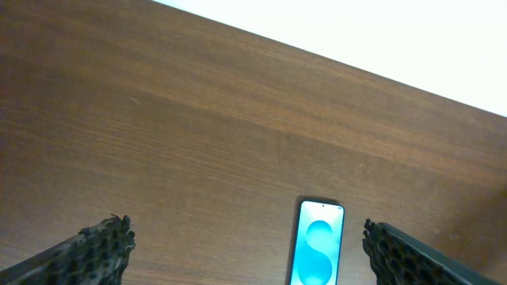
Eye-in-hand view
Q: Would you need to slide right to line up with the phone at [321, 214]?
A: Yep.
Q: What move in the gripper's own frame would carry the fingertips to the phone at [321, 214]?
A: Right: 107 mm, down: 212 mm and forward: 248 mm.
